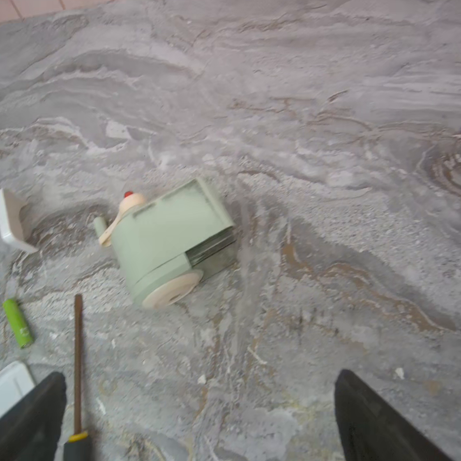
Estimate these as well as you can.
Checking alignment with the screwdriver near <77, 363>: does the arm go left or right?
Answer:
left
